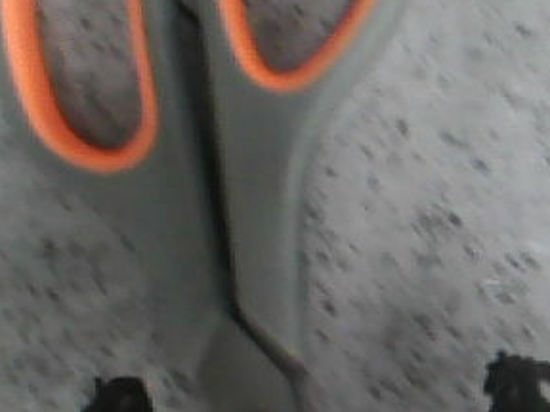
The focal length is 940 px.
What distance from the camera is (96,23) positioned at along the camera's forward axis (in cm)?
17.6

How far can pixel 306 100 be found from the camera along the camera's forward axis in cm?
16.1

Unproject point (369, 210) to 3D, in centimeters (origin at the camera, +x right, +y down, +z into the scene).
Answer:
(1.7, 0.1, 16.8)

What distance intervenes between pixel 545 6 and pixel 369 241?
5.1cm

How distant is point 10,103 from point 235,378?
0.063 meters

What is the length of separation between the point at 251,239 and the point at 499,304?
0.148 feet

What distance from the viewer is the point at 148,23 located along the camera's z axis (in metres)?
0.162

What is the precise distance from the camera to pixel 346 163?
0.169 metres

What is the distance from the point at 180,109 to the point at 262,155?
16 millimetres

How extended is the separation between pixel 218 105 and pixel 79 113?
3.0 centimetres

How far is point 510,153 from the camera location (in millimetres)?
163

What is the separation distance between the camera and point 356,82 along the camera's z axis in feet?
0.539

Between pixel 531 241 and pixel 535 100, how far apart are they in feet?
0.081

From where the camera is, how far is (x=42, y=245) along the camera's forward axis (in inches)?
7.03

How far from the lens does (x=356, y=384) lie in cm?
17.0

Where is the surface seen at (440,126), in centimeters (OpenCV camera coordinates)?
(2.9, -1.4, 16.5)

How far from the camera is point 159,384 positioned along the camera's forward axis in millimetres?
177

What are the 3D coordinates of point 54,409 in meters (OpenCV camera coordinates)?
(-0.041, 0.038, 0.179)
